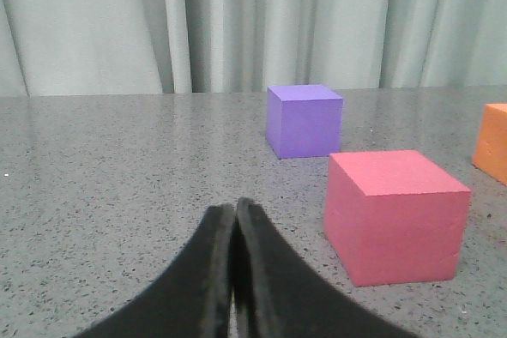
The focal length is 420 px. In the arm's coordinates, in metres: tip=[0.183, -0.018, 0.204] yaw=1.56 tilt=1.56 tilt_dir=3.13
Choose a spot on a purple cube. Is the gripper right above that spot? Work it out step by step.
Purple cube: at (304, 111)
Going straight down, the gripper lands at: (231, 257)
Gap right in the image: about 0.073 m
Gap up in the image: about 0.288 m
Image right, in the arm's axes = (cos(yaw), sin(yaw)) = (cos(1.56), sin(1.56)) = (0.011, 1.000)
Image up, in the arm's axes = (-sin(yaw), cos(yaw)) = (-1.000, 0.011)
Move = gap right * image right + gap up * image up = 0.073 * (0.011, 1.000) + 0.288 * (-1.000, 0.011) = (-0.287, 0.076) m
Target = tip + move = (0.183, -0.018) + (-0.287, 0.076) = (-0.104, 0.058) m
Length of the move = sqrt((-0.287)^2 + 0.076^2) = 0.297 m
Lined up (within 0.02 m)? 0.297 >= 0.02, so no
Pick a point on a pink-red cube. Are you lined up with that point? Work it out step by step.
Pink-red cube: at (395, 212)
Going straight down, the gripper lands at: (231, 257)
Gap right in the image: about 0.092 m
Gap up in the image: about 0.104 m
Image right, in the arm's axes = (cos(yaw), sin(yaw)) = (cos(1.56), sin(1.56)) = (0.011, 1.000)
Image up, in the arm's axes = (-sin(yaw), cos(yaw)) = (-1.000, 0.011)
Move = gap right * image right + gap up * image up = 0.092 * (0.011, 1.000) + 0.104 * (-1.000, 0.011) = (-0.103, 0.093) m
Target = tip + move = (0.183, -0.018) + (-0.103, 0.093) = (0.080, 0.075) m
Length of the move = sqrt((-0.103)^2 + 0.093^2) = 0.139 m
Lined up (within 0.02 m)? 0.139 >= 0.02, so no
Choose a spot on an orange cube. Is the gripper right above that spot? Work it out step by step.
Orange cube: at (491, 152)
Going straight down, the gripper lands at: (231, 257)
Gap right in the image: about 0.236 m
Gap up in the image: about 0.253 m
Image right, in the arm's axes = (cos(yaw), sin(yaw)) = (cos(1.56), sin(1.56)) = (0.011, 1.000)
Image up, in the arm's axes = (-sin(yaw), cos(yaw)) = (-1.000, 0.011)
Move = gap right * image right + gap up * image up = 0.236 * (0.011, 1.000) + 0.253 * (-1.000, 0.011) = (-0.250, 0.239) m
Target = tip + move = (0.183, -0.018) + (-0.250, 0.239) = (-0.067, 0.221) m
Length of the move = sqrt((-0.250)^2 + 0.239^2) = 0.346 m
Lined up (within 0.02 m)? 0.346 >= 0.02, so no
